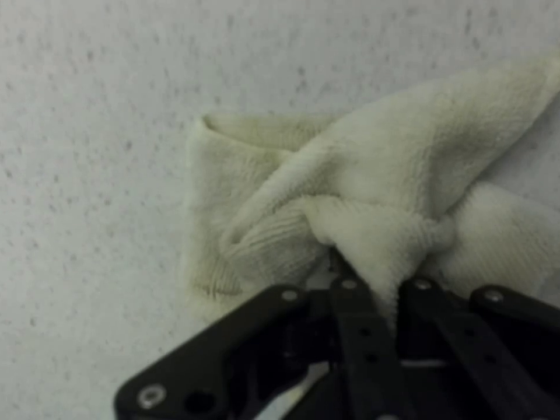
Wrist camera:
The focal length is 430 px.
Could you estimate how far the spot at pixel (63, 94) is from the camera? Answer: 16.2 cm
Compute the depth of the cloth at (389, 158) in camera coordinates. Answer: 13.5 cm
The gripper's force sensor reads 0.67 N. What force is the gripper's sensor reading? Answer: The force sensor is reading 0.67 N.
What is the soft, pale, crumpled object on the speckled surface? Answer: Cloth
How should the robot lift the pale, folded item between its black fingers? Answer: Keep a firm pinch on the bunched part and lift slowly so it doesn't slip out.
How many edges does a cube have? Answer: A cube has 12 edges.
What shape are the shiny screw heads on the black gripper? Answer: Small and round
